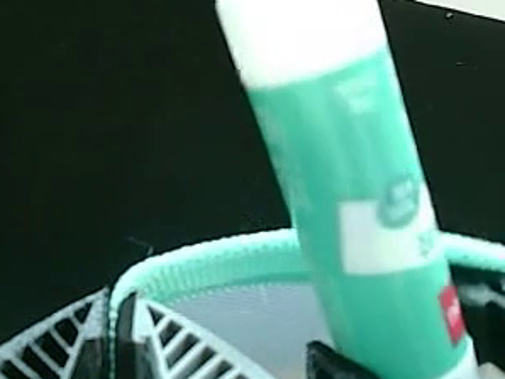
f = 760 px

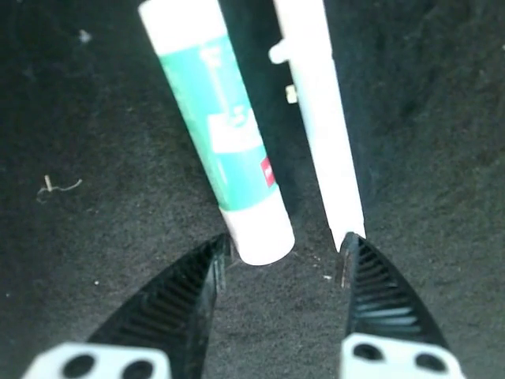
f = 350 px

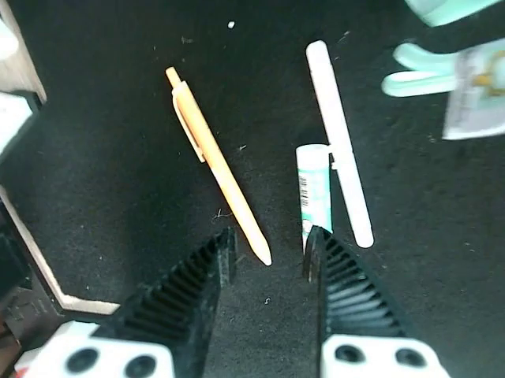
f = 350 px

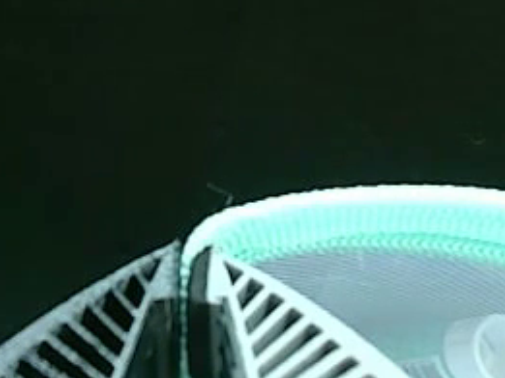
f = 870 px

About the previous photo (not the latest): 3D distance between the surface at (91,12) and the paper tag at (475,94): 10.0 in
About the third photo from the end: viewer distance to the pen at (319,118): 4.5 in
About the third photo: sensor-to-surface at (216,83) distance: 9.0 in
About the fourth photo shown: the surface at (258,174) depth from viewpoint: 16.8 in
